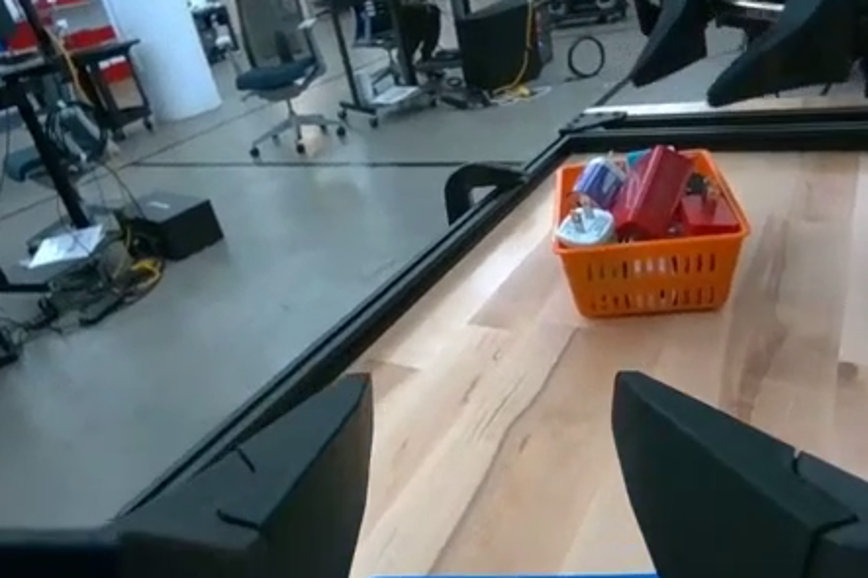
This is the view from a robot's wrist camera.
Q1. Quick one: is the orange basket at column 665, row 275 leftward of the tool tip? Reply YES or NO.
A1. NO

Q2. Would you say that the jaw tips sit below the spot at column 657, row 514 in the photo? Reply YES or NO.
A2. NO

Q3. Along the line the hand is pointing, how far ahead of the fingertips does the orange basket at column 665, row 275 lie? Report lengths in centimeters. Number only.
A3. 26.3

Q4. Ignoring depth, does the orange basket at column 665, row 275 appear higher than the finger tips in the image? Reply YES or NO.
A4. YES

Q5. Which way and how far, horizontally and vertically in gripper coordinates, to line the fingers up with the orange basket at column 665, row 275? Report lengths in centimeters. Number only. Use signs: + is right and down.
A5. [12.4, 6.9]

